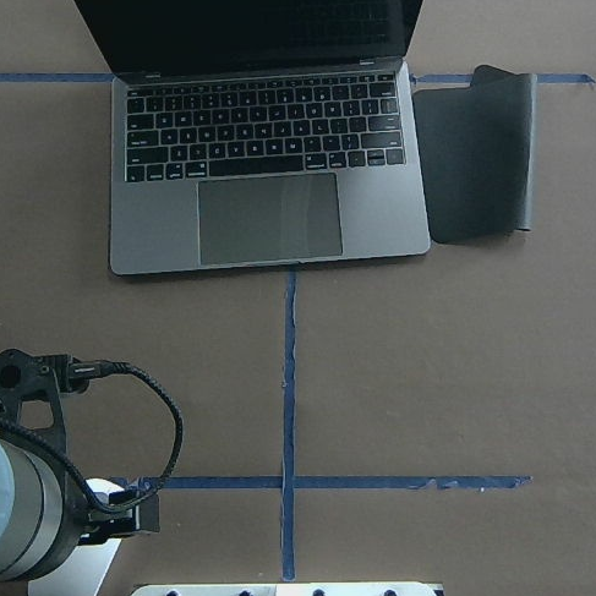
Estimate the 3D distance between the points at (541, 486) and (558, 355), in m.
0.118
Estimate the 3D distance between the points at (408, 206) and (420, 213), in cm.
1.4
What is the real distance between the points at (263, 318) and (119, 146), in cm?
22.9
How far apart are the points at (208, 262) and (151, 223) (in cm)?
6.8
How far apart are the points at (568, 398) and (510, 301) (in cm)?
10.1
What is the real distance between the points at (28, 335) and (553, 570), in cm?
51.2
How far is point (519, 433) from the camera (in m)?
0.771
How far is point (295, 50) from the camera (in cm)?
89.5
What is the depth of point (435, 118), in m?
0.885
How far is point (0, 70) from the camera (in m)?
0.896
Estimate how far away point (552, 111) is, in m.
0.889
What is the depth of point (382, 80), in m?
0.891
